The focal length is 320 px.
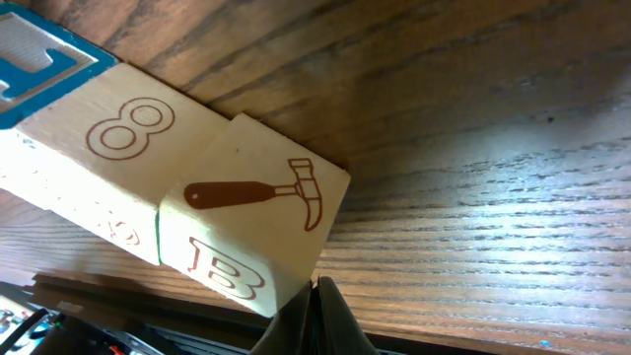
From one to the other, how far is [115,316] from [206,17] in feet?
0.849

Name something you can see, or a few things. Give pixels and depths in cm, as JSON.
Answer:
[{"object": "blue-edged block", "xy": [40, 59], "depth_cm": 7.0}]

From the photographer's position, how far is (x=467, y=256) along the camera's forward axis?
84 mm

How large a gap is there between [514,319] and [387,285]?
3.8 cm

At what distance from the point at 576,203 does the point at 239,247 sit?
0.066m

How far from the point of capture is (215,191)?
2.54 inches

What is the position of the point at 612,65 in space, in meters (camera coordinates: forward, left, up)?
(0.045, -0.042, 0.016)

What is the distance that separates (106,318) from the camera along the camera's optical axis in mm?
241

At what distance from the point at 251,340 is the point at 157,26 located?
0.537ft

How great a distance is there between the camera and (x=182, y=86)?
7.7 centimetres

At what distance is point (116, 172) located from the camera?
2.49 inches

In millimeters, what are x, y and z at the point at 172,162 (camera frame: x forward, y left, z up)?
(68, 30, 3)

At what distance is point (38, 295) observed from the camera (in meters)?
0.312

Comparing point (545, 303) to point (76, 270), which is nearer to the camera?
point (545, 303)

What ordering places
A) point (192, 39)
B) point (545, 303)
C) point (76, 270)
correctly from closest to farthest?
point (192, 39)
point (545, 303)
point (76, 270)

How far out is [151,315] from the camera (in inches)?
8.97

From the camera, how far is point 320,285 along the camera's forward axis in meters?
0.084

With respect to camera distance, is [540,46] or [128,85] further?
[128,85]
